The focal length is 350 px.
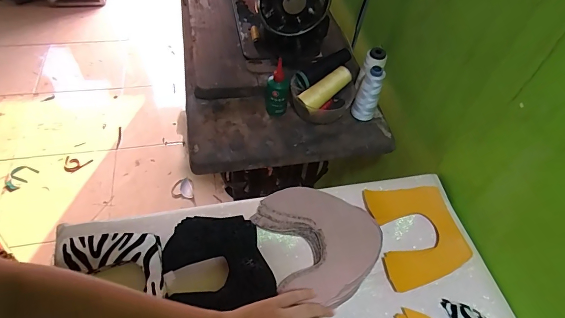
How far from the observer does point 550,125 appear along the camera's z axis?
40.9 centimetres

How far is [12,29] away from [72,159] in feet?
3.343

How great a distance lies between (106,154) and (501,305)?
4.743ft

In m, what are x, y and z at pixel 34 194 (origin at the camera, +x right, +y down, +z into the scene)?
(-0.948, 0.134, 1.359)

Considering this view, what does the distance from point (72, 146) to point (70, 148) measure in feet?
0.048

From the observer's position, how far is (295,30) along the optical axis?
0.684 metres

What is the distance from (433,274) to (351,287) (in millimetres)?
133

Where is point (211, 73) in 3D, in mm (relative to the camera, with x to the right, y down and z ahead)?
(-146, -174, 724)

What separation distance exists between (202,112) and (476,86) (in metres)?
0.468

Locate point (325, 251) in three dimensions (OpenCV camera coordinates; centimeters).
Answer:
(6.2, 13.3, 50.5)

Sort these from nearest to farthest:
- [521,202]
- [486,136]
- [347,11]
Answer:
1. [521,202]
2. [486,136]
3. [347,11]

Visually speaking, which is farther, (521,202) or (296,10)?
(296,10)

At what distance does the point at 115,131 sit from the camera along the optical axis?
1.568 metres

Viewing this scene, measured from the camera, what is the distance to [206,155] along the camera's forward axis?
2.077 ft

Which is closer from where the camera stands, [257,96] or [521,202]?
[521,202]

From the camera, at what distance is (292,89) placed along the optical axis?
671mm

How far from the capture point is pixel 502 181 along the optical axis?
1.592 ft

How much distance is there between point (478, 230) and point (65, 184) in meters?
1.432

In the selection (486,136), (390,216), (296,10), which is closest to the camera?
(486,136)

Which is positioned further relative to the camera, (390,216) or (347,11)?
(347,11)

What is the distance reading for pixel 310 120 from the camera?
26.98 inches

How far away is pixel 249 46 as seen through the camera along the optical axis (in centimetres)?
79.3

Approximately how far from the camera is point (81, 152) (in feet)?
4.843
